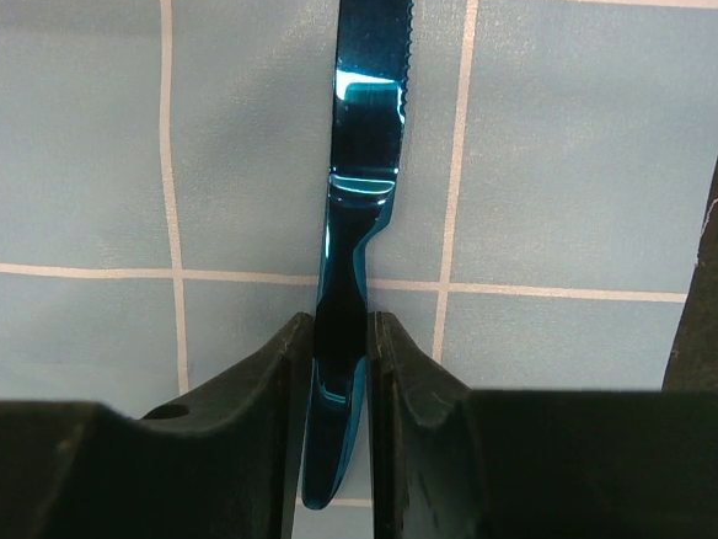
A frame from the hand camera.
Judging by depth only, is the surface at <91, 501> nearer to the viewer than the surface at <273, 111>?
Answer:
Yes.
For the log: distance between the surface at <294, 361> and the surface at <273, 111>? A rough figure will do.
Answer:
7 cm.
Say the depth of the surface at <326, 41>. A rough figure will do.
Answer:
13 cm.
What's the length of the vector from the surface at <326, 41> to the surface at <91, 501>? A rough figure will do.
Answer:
12 cm.
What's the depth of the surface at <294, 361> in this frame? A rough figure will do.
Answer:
10 cm.
